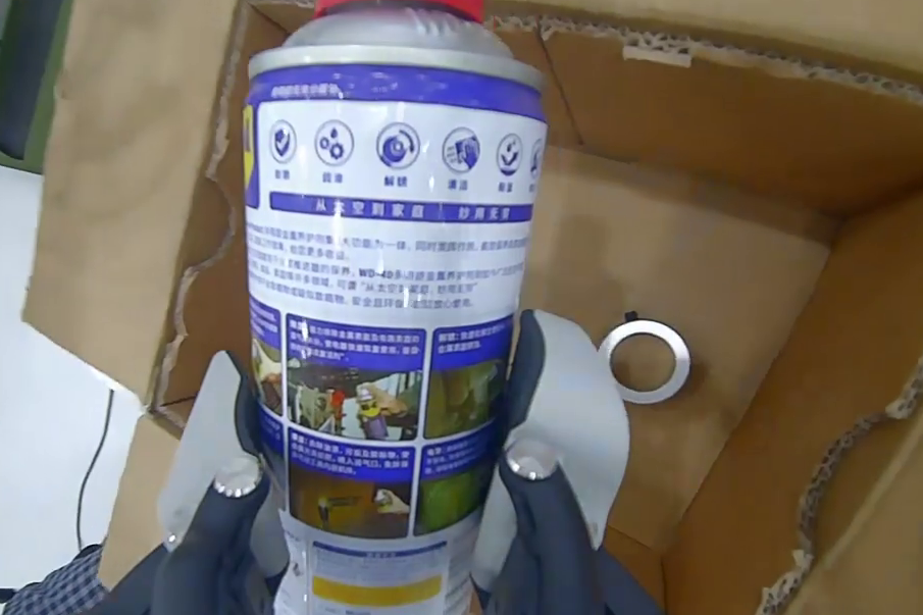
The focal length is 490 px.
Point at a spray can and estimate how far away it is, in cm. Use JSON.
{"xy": [396, 129], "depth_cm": 8.0}
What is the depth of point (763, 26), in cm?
13.0
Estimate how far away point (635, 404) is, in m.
0.302
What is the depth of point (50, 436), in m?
1.607
